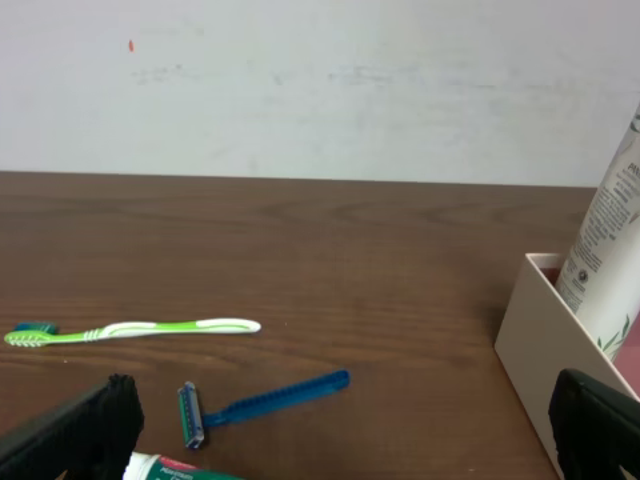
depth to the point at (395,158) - 61.2 cm
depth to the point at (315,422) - 28.4 cm
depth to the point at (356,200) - 56.8 cm
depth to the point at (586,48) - 54.0 cm
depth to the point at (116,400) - 7.9 cm
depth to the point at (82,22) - 51.4 cm
